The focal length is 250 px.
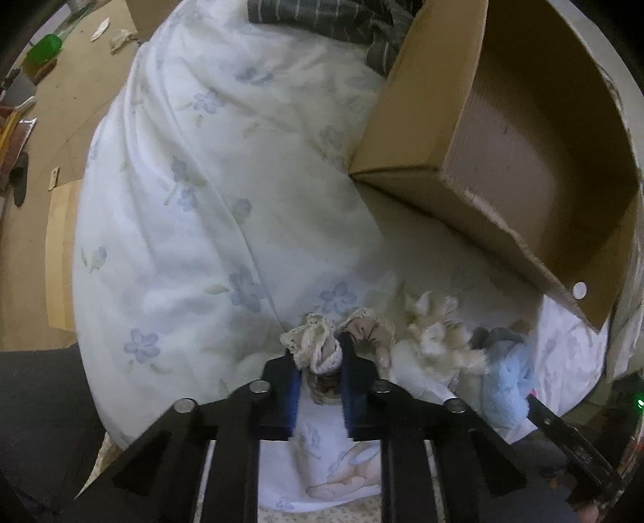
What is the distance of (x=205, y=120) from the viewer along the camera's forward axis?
4.61 inches

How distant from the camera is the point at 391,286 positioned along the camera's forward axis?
14.7 cm

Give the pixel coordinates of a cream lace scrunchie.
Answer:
[312,342]

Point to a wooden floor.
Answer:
[60,100]

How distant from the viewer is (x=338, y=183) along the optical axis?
0.135 m

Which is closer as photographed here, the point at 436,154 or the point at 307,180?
the point at 436,154

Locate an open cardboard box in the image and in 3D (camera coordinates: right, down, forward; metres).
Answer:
(407,136), at (0.031, -0.049, 0.074)

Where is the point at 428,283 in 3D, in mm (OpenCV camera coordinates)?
(73, 7, 154)

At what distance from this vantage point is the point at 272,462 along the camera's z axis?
0.418 ft

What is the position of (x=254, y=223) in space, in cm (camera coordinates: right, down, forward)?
(-3.5, -2.6, 12.7)

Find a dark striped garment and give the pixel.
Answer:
(322, 15)

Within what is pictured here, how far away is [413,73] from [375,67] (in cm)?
9.2

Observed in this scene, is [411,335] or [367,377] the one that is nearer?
[367,377]

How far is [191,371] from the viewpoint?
11.9cm

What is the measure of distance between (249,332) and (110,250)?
0.324ft

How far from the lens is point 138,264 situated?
0.368ft

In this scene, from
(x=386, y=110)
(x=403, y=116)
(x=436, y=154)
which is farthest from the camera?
(x=386, y=110)

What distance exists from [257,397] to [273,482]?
0.123m

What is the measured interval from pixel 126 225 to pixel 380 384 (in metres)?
0.151

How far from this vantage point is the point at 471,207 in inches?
2.64

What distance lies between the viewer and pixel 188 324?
12.0 cm
